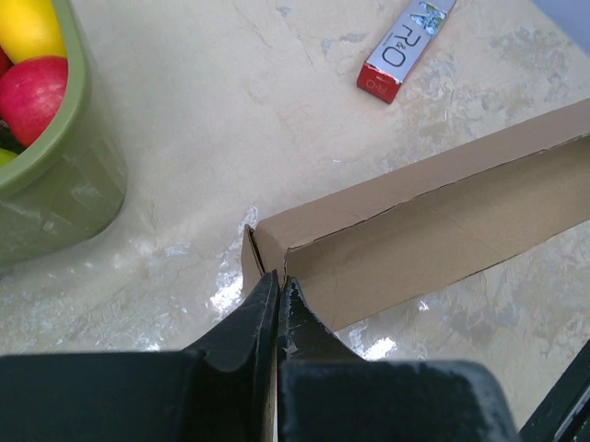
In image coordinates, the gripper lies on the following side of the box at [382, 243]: left.
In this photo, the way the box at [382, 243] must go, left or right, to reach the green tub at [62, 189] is left.
